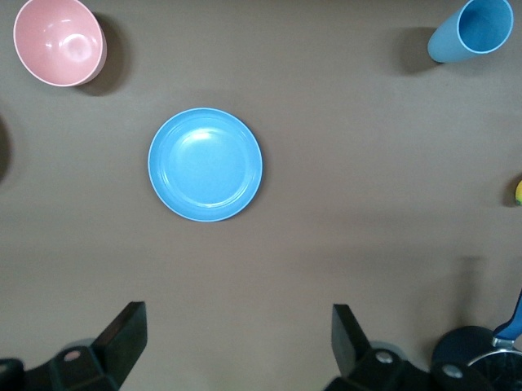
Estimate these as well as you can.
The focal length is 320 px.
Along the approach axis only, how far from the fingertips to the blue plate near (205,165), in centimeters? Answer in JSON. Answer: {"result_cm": 41.3}
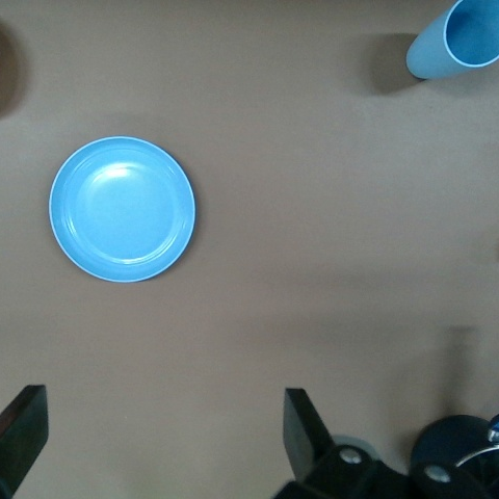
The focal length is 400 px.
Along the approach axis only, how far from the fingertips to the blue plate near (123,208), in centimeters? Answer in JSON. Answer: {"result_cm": 41.3}
